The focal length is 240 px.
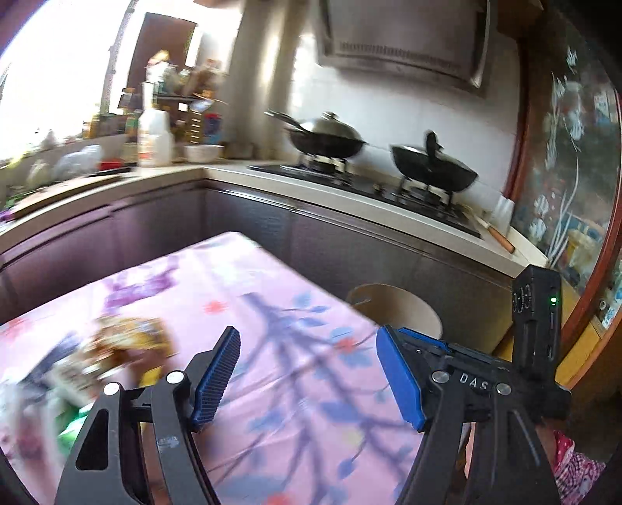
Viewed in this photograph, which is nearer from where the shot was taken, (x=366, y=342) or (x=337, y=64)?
(x=366, y=342)

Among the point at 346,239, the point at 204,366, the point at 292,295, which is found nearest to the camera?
the point at 204,366

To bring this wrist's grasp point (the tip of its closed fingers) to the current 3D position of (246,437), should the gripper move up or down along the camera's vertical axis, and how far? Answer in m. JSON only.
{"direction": "down", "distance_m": 0.137}

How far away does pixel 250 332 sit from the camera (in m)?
0.315

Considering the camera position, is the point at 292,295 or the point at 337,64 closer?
the point at 292,295

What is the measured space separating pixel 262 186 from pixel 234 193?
0.129m

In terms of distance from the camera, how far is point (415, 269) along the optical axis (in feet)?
1.909

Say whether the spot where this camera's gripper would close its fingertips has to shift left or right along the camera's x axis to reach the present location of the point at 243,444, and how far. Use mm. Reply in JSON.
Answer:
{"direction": "left", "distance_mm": 63}

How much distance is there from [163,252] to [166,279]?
433 mm

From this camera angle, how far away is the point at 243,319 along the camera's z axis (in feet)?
1.094

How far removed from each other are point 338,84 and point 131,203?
1021mm

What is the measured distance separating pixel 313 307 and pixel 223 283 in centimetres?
16.0

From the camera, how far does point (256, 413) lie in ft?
0.715

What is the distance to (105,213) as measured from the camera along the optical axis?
0.468m

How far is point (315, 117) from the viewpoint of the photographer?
101.1cm

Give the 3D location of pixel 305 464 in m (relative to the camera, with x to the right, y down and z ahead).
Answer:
(-0.002, 0.195, 0.176)

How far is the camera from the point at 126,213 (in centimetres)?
53.8

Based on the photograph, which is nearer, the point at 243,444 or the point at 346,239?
the point at 243,444

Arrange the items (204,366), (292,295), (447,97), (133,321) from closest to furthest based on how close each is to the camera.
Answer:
1. (204,366)
2. (133,321)
3. (292,295)
4. (447,97)

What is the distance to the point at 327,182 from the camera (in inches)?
26.47

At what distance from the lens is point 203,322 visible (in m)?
0.313

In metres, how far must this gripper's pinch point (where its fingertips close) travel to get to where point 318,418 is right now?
0.162

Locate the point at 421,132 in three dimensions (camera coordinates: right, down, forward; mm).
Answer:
(501, -592, 836)

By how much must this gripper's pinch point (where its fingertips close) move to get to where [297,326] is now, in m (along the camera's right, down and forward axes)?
(-0.013, 0.052, 0.209)

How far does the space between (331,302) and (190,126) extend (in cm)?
100.0

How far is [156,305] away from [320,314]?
263 mm

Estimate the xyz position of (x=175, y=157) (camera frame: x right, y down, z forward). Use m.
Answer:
(-0.534, -0.446, 0.782)
